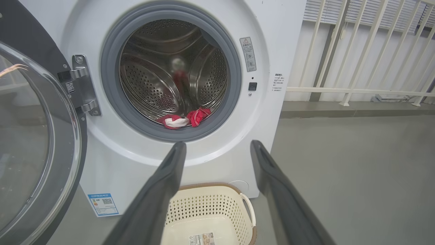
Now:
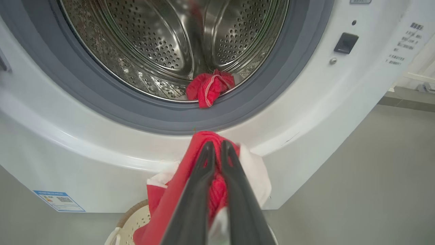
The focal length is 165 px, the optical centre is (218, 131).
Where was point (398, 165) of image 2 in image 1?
[355, 159]
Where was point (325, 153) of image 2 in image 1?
[268, 143]
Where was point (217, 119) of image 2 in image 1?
[202, 130]
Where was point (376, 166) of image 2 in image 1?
[336, 162]
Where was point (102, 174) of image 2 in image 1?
[138, 174]
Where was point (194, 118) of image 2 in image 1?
[190, 132]
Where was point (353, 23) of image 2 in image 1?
[252, 78]
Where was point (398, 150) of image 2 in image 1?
[355, 148]
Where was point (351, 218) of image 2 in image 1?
[316, 198]
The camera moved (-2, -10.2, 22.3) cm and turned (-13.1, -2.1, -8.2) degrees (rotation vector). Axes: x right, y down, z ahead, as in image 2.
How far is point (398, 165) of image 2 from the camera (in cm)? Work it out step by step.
Same point in image 1: (355, 159)
Lens distortion: too large to triangulate
Estimated depth: about 77.2 cm
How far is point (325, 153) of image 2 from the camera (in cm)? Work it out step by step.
Same point in image 1: (268, 143)
Lens distortion: small
Without the rotation = (268, 143) rotated by (13.1, 2.1, 8.2) degrees = (275, 113)
Shift in x = 275 - 325 = -50 px
Pixels from centre = 275 - 218 = 57 px
Depth = (focal length * move right - pixels from centre * move ahead) / shift = (165 * (-2) - 57 * 22.3) / (-50) = (-330 - 1271.1) / (-50) = -1601.1 / (-50) = 32.0 cm
